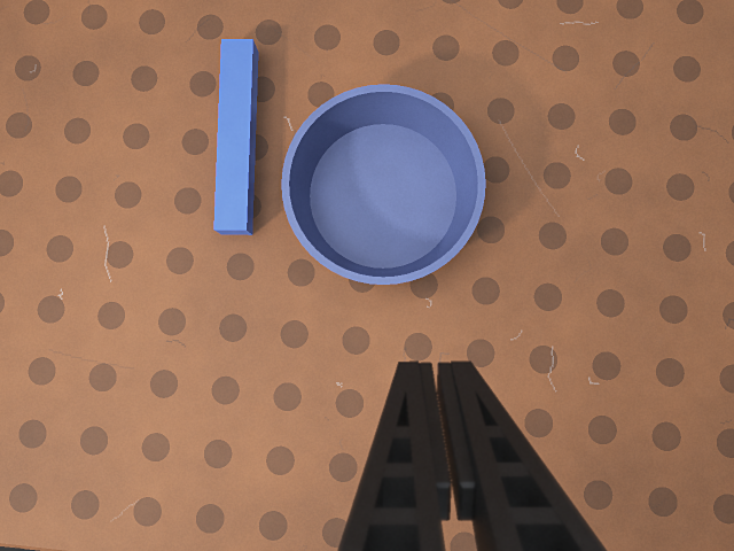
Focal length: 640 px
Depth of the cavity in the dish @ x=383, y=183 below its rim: 0.023 m
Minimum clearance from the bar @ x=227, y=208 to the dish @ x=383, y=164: 0.019 m
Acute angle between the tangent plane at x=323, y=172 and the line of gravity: 90 deg
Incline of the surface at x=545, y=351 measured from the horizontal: 0 deg
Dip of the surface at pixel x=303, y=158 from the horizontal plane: 76 deg
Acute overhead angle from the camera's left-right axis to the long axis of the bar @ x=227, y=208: 89 deg
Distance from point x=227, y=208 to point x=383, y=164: 0.071 m
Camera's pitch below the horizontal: 84 deg
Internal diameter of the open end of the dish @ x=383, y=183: 0.077 m
